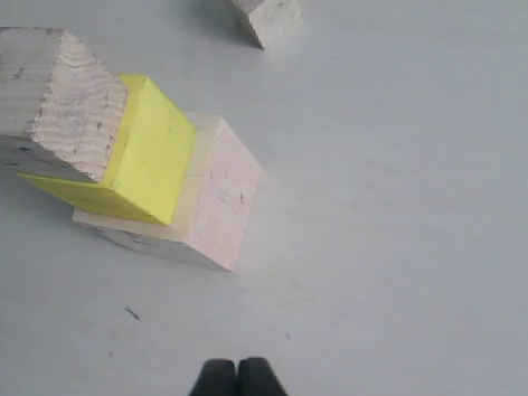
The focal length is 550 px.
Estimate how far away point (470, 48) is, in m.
0.357
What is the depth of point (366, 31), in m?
0.387
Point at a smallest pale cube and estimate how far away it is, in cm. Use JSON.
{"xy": [205, 232], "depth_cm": 32.3}
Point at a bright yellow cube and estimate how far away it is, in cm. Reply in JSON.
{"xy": [138, 189], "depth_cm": 27.5}
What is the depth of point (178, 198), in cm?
31.1
